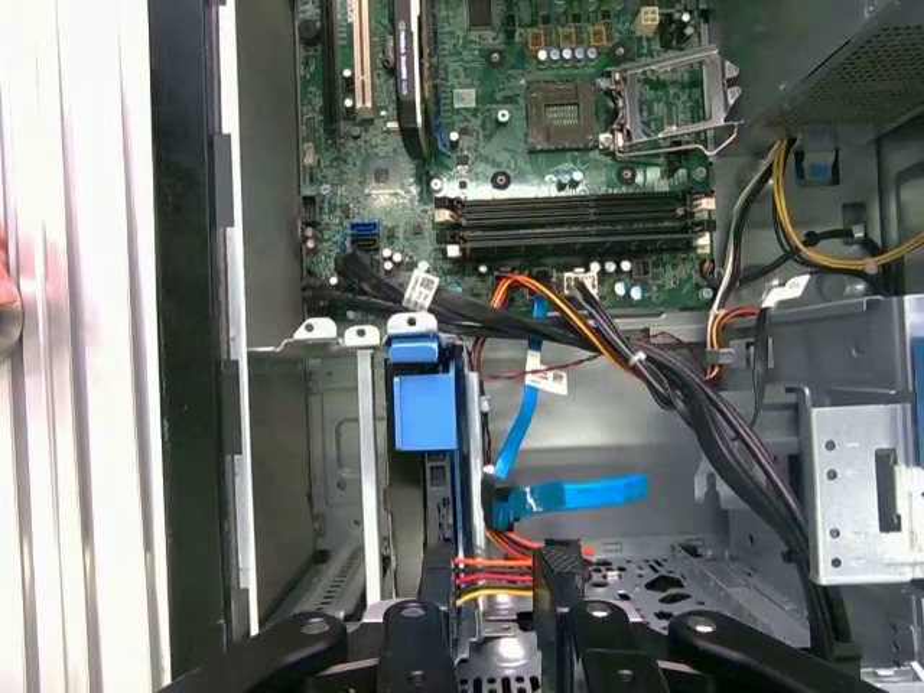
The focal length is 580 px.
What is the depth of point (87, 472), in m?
0.366
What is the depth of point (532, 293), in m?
0.313
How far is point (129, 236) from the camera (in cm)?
36.7
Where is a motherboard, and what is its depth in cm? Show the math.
Position in the image: (472, 129)
Edge pixels: (301, 155), (706, 155)
Size in the image = 706 - 301 = 405 px
Real size: about 24.3 cm
Depth = focal length * real size / size in the image = 580 * 24.3 / 405 = 34.8 cm
